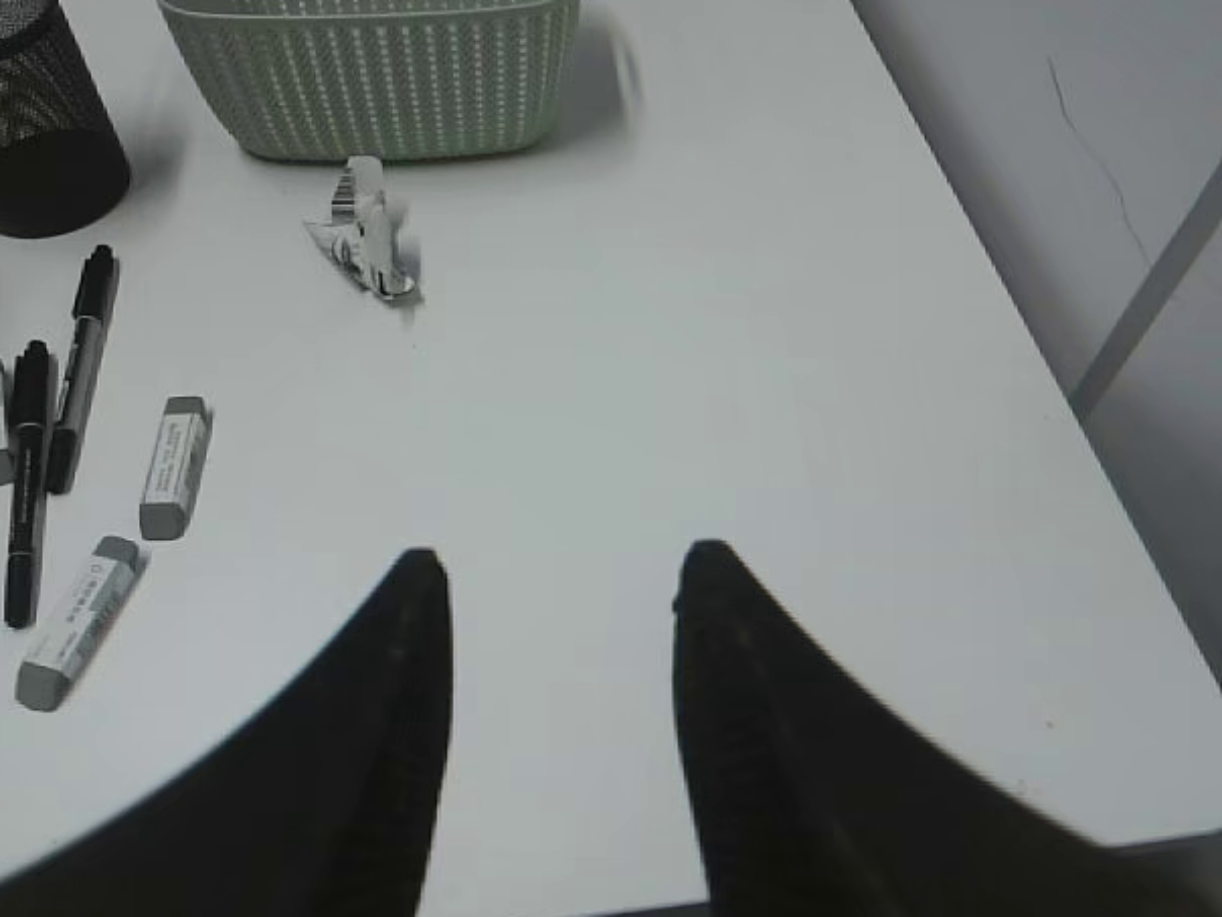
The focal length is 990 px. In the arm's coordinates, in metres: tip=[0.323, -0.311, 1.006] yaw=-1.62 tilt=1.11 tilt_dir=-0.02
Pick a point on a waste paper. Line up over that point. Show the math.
Waste paper: pixel (375, 243)
Spot straight below the gripper: below the picture
Error right in the picture ≈ -0.089 m
Error up in the picture ≈ 0.283 m
Picture right, in the arm's axes = (cos(yaw), sin(yaw)) = (cos(-1.62), sin(-1.62)) = (-0.049, -0.999)
Picture up, in the arm's axes = (-sin(yaw), cos(yaw)) = (0.999, -0.049)
Move = error right · picture right + error up · picture up = -0.089 · (-0.049, -0.999) + 0.283 · (0.999, -0.049) = (0.287, 0.075) m
Target = tip + move = (0.323, -0.311) + (0.287, 0.075) = (0.610, -0.236) m
Length of the move = √(0.287² + 0.075²) = 0.297 m
Lined up already (within 0.02 m)? 0.297 ≥ 0.02, so no
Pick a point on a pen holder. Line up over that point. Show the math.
Pen holder: pixel (19, 102)
Spot straight below the gripper: below the picture
Error right in the picture ≈ -0.233 m
Error up in the picture ≈ 0.321 m
Picture right, in the arm's axes = (cos(yaw), sin(yaw)) = (cos(-1.62), sin(-1.62)) = (-0.049, -0.999)
Picture up, in the arm's axes = (-sin(yaw), cos(yaw)) = (0.999, -0.049)
Move = error right · picture right + error up · picture up = -0.233 · (-0.049, -0.999) + 0.321 · (0.999, -0.049) = (0.332, 0.217) m
Target = tip + move = (0.323, -0.311) + (0.332, 0.217) = (0.655, -0.094) m
Length of the move = √(0.332² + 0.217²) = 0.397 m
Lined up already (within 0.02 m)? 0.397 ≥ 0.02, so no
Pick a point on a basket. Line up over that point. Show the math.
Basket: pixel (375, 61)
Spot straight below the gripper: below the picture
Error right in the picture ≈ -0.086 m
Error up in the picture ≈ 0.353 m
Picture right, in the arm's axes = (cos(yaw), sin(yaw)) = (cos(-1.62), sin(-1.62)) = (-0.049, -0.999)
Picture up, in the arm's axes = (-sin(yaw), cos(yaw)) = (0.999, -0.049)
Move = error right · picture right + error up · picture up = -0.086 · (-0.049, -0.999) + 0.353 · (0.999, -0.049) = (0.357, 0.069) m
Target = tip + move = (0.323, -0.311) + (0.357, 0.069) = (0.680, -0.242) m
Length of the move = √(0.357² + 0.069²) = 0.364 m
Lined up already (within 0.02 m)? 0.364 ≥ 0.02, so no
